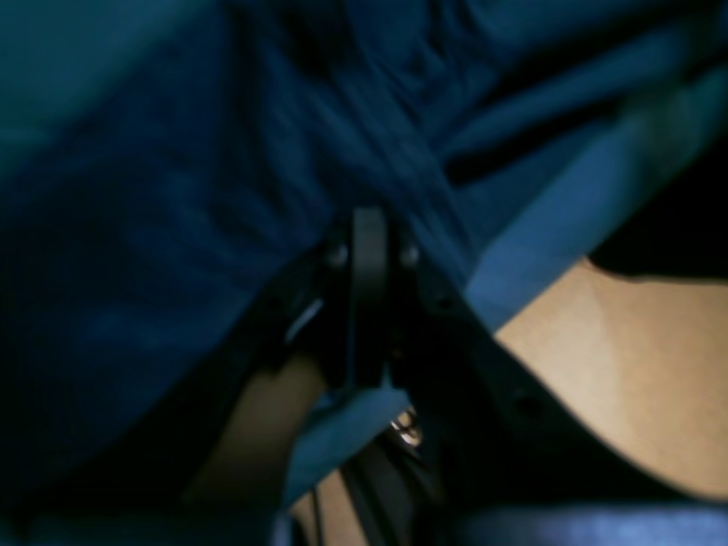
(1) Say which is nearer to the lens: the spot at (145,128) or the spot at (333,437).
Solution: spot at (145,128)
(2) How far is the spot at (506,287) from where the picture was taken (inches)?
Solution: 8
(3) Give the depth of the spot at (18,378) relative to the camera. In inches, please.
Solution: 6
(4) Of the spot at (490,175) and the spot at (41,184), which lies nearer to the camera?
Solution: spot at (41,184)
(5) Estimate depth: the spot at (718,299). In inches, please.
Solution: 47
(6) Estimate the distance that separates the spot at (506,287) and the spot at (333,437). In inches, please.
Solution: 4
